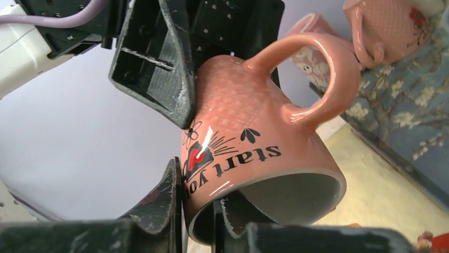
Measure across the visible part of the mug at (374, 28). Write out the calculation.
Actual size ≈ 9.1 cm
Endpoints: (354, 46), (409, 0)
Apparent size = sqrt((409 - 354)^2 + (46 - 0)^2) = 72 px
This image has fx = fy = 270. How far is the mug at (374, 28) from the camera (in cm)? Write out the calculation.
Distance from the camera = focal length * actual size / apparent size = 270 * 9.1 / 72 = 34.1 cm
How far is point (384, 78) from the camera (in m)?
0.38
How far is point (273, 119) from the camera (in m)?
0.11
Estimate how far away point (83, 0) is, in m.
0.23
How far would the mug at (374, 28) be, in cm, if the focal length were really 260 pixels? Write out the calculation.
Distance from the camera = focal length * actual size / apparent size = 260 * 9.1 / 72 = 32.9 cm
